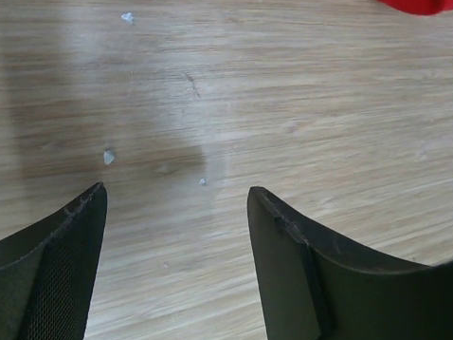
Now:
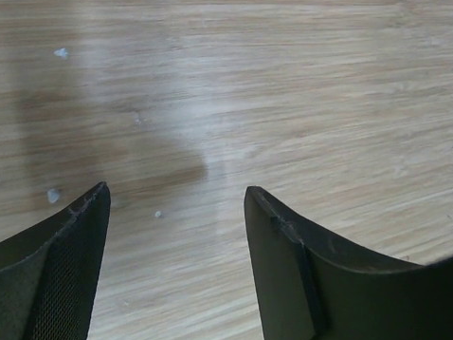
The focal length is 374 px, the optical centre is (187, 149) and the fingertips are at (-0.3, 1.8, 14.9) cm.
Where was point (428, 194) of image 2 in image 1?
[442, 179]
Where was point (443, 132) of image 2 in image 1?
out of view
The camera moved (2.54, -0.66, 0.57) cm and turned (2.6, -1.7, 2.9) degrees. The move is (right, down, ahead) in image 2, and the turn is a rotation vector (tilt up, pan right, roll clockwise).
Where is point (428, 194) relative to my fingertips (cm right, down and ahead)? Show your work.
Match in image 1: (442, 179)
Lens distortion: small
Corrected for the turn = (442, 179) rotated by (-2.6, 1.7, -2.9) degrees = (461, 183)
Disparity in x = 461 - 428 = 33 px
Pixels from centre = 461 - 187 = 274 px
Depth = (focal length * move right - pixels from centre * move ahead) / disparity = (374 * 2.54 - 274 * 0.57) / 33 = (949.96 - 156.18) / 33 = 793.78 / 33 = 24.1 cm
Right of the camera ≈ 15.8 cm
Down from the camera ≈ 2.9 cm
From the fingertips = (right, down, depth) - fingertips = (15.8, 2.9, 24.1) - (-0.3, 1.8, 14.9) = (16.1, 1.1, 9.2) cm
If I closed now, would that point be between the fingertips? no
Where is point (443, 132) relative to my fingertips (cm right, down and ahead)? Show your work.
Match in image 1: out of view, so can't triangulate
Estimated depth ≈ 22.8 cm
Right of the camera ≈ 15.9 cm
Down from the camera ≈ -1.0 cm
From the fingertips = (right, down, depth) - fingertips = (15.9, -1.0, 22.8) - (-0.3, 1.8, 14.9) = (16.2, -2.8, 7.9) cm
If I closed now, would that point be between the fingertips? no
